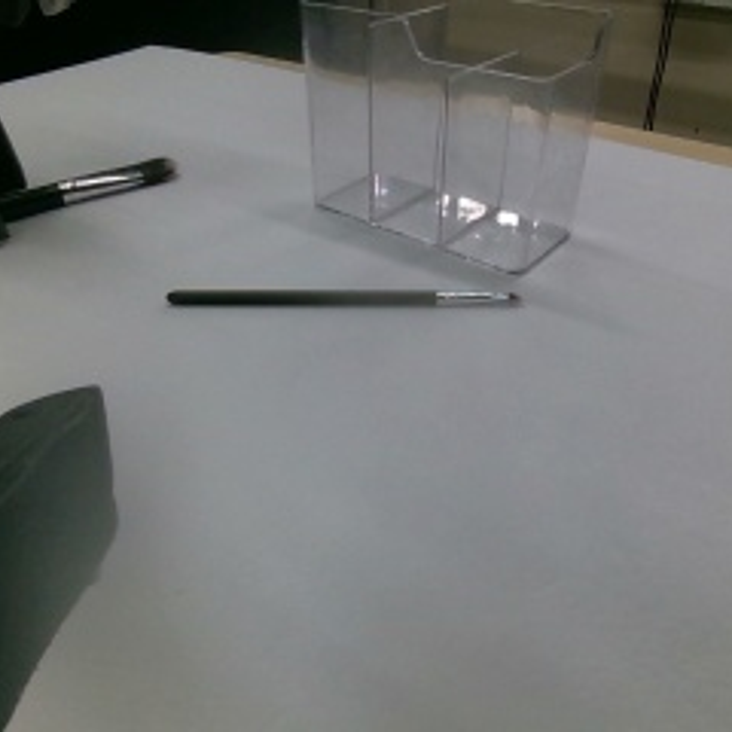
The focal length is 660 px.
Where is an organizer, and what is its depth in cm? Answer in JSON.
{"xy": [449, 83], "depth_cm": 26.6}
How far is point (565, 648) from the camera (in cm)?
15.9
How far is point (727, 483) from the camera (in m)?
0.200
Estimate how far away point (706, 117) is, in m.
1.360
